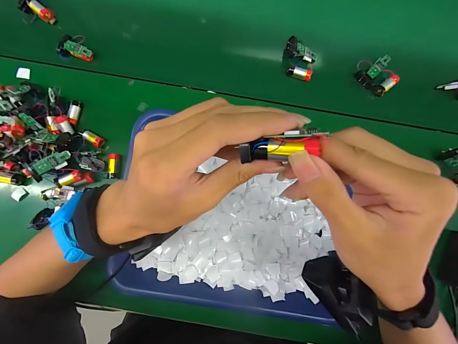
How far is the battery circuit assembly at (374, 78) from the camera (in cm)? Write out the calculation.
Edge pixels: (353, 76), (391, 59)
Real size ≈ 6.4 cm
Size in the image = √((391 − 353)² + (76 − 59)²) = 42 px
Focal length ≈ 240 px
Depth = focal length × real size ÷ size in the image = 240 × 6.4 ÷ 42 = 36.6 cm
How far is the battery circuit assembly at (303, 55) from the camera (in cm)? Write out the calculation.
Edge pixels: (295, 36), (295, 78)
Real size ≈ 6.5 cm
Size in the image = 78 − 36 = 42 px
Depth = focal length × real size ÷ size in the image = 240 × 6.5 ÷ 42 = 37.1 cm
